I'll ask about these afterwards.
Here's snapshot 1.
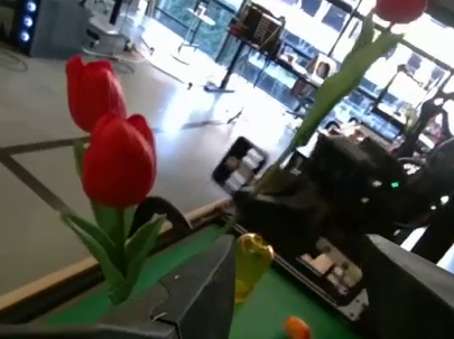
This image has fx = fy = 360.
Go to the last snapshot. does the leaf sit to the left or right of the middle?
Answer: left
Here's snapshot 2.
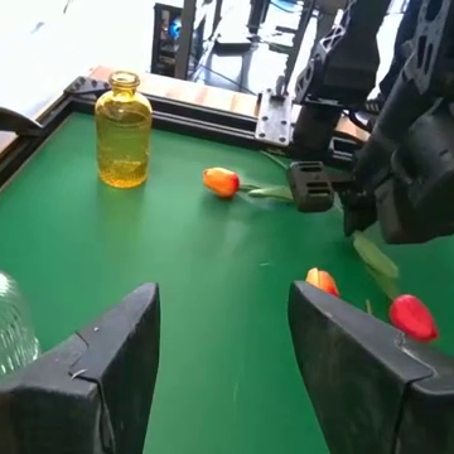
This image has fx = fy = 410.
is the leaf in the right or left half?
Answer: right
